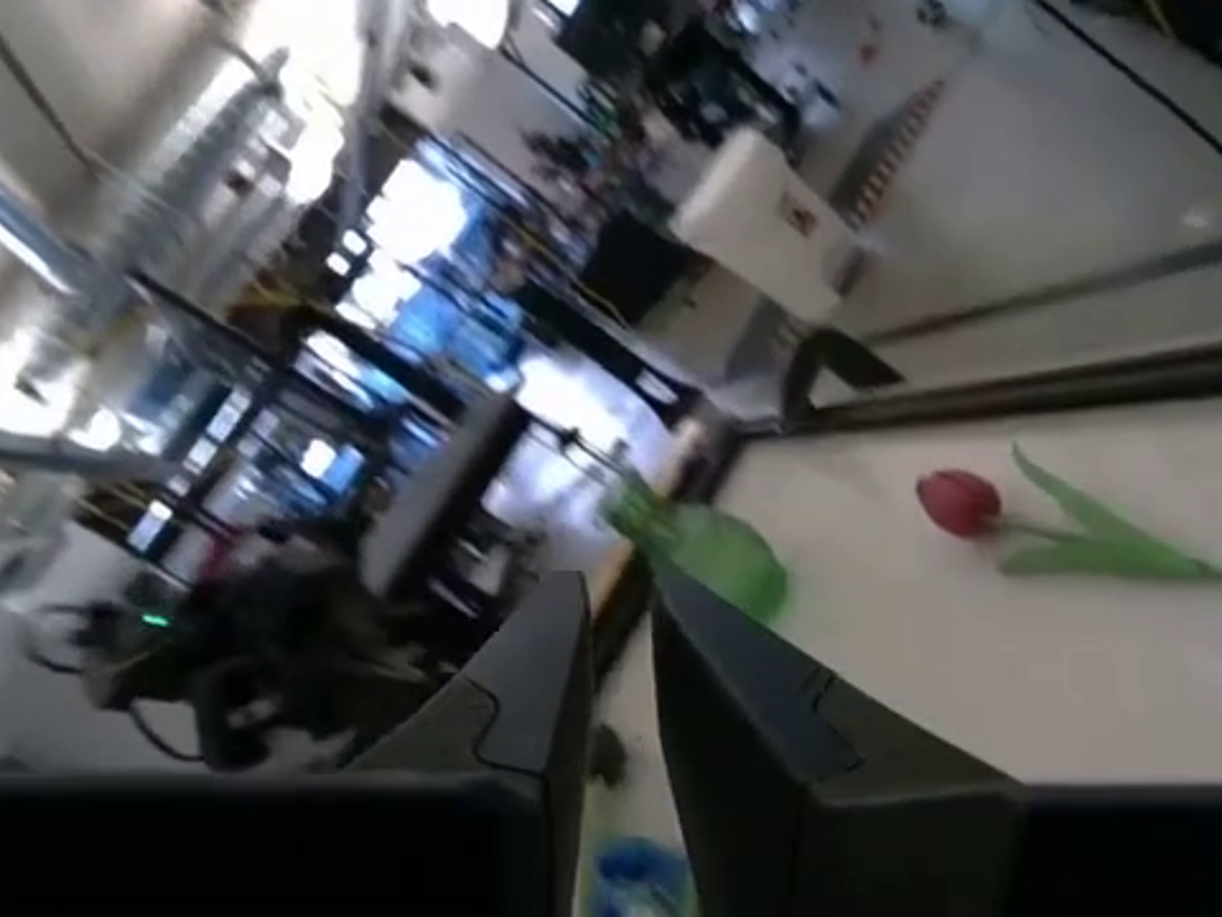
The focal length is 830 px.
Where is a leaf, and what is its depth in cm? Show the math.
Location: (1108, 559)
Edge pixels: (1009, 555), (1200, 561)
Span in the image = √((1200 - 1009)² + (561 - 555)²) = 191 px
Actual span ≈ 8.3 cm
Depth = focal length · actual span / span in the image = 830 · 8.3 / 191 = 36.1 cm
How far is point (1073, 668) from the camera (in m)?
0.346
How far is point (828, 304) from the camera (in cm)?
298.4
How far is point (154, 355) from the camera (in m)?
5.237
